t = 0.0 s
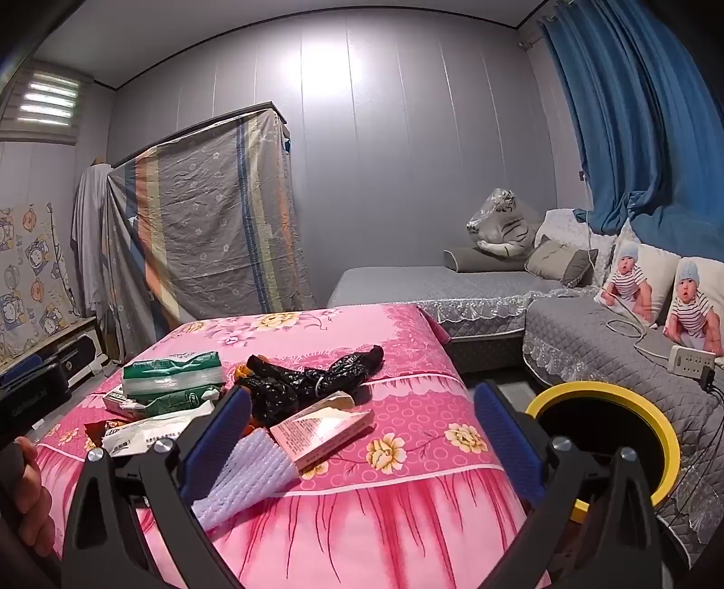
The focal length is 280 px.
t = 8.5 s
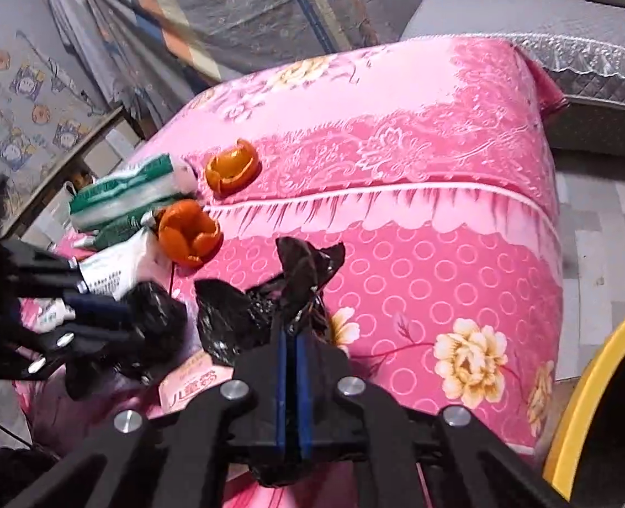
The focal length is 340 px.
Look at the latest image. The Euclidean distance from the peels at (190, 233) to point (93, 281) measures 10.8 centimetres.
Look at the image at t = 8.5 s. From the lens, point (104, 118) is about 214.1 centimetres away.
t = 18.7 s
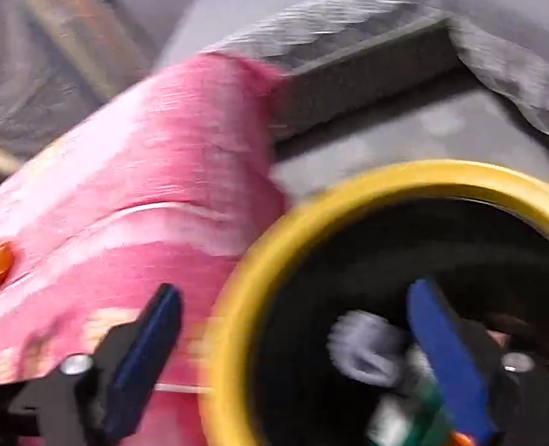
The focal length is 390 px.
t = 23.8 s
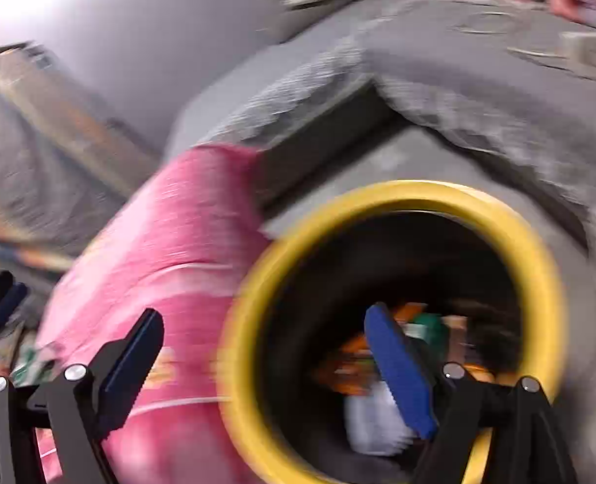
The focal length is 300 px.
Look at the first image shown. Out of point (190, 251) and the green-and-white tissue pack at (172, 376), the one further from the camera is point (190, 251).
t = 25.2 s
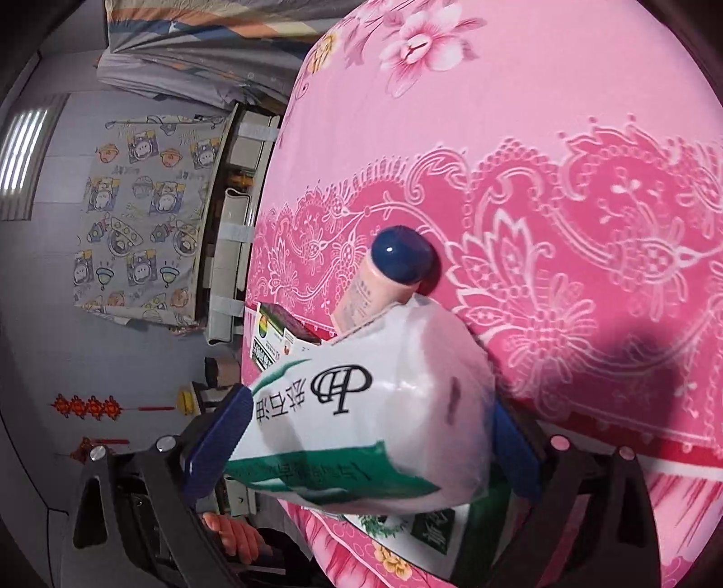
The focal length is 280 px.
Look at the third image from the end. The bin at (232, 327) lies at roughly 27.3 centimetres from the camera.
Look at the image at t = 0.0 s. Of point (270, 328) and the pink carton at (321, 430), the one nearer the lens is the pink carton at (321, 430).
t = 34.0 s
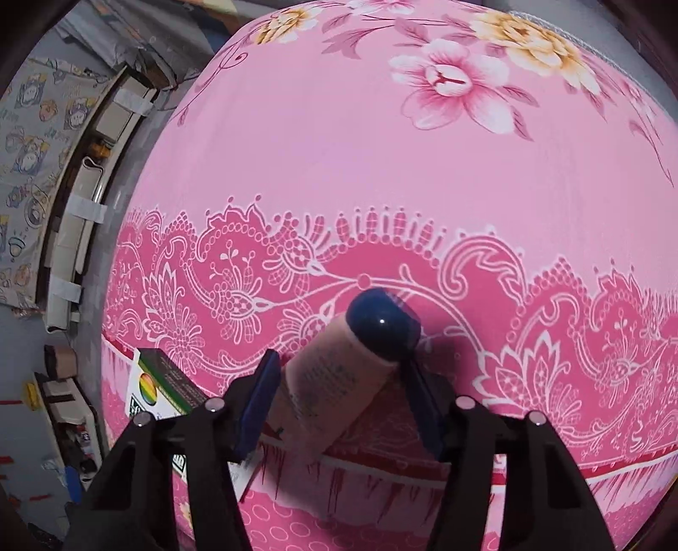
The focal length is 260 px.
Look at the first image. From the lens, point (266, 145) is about 138.6 centimetres away.
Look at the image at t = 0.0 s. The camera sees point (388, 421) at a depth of 30.7 centimetres.
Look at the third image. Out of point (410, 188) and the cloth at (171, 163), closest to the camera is point (410, 188).
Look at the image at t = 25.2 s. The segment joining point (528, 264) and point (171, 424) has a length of 282.8 centimetres.
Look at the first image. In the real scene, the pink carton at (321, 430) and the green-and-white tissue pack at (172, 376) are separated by 22.6 centimetres, point to point.
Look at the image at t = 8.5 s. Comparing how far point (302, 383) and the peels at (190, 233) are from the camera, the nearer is point (302, 383).
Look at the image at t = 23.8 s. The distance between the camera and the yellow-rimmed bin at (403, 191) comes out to 26.9 centimetres.
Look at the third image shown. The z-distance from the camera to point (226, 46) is 101.0 centimetres.
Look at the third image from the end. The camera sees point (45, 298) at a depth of 172.2 centimetres.
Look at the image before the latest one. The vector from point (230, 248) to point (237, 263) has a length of 12.8 centimetres.
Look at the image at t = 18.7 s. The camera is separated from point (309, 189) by 115.5 centimetres.
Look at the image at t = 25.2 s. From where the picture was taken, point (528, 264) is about 11.8 centimetres away.
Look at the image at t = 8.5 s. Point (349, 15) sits 119.0 centimetres from the camera.
